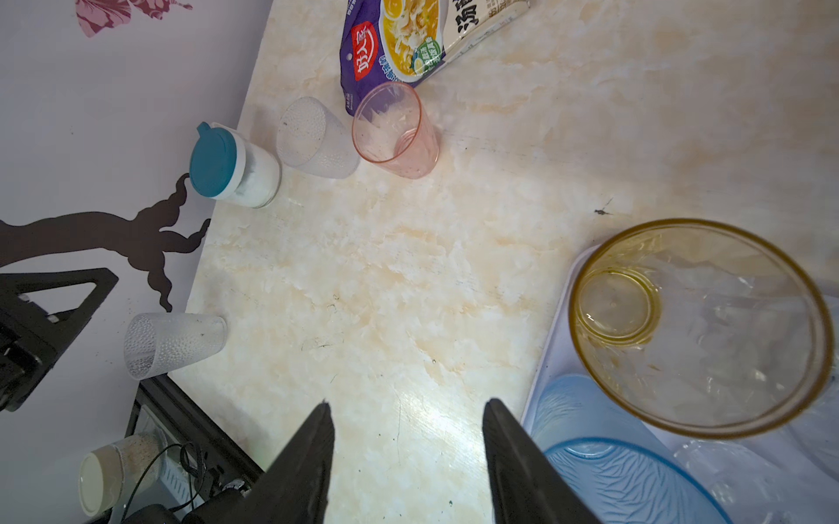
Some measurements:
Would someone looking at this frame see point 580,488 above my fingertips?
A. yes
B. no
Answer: B
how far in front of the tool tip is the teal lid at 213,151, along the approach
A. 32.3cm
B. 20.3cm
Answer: A
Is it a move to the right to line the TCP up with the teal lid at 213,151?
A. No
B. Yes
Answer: A
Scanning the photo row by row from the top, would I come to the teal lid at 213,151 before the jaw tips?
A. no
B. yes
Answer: B
